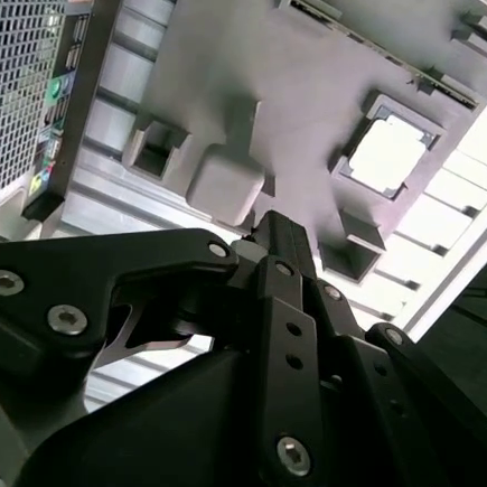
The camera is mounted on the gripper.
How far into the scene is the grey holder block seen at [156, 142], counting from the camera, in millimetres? ~318 mm.
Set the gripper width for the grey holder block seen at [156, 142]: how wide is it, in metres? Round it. ~0.03 m.
